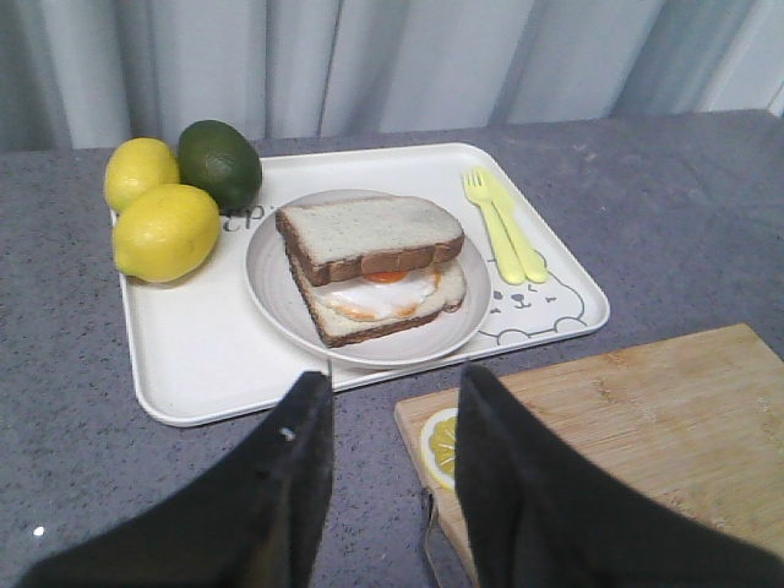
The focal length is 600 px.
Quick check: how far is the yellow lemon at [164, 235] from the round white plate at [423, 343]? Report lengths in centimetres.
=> 20.4 centimeters.
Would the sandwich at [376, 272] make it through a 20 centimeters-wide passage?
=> Yes.
